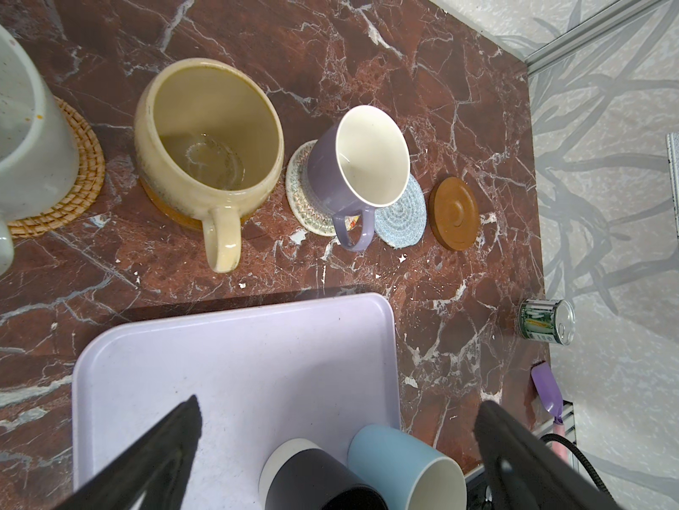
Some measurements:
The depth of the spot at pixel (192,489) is 24.6 centimetres.
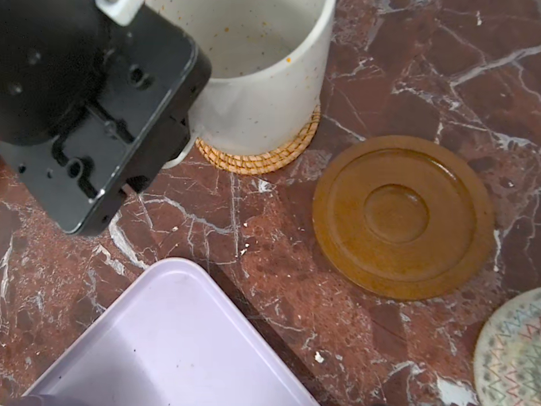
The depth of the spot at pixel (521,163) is 32.0 centimetres.
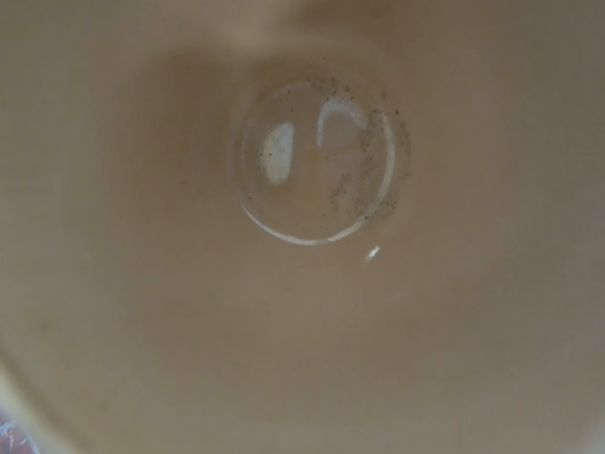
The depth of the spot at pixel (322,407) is 5.8 centimetres.
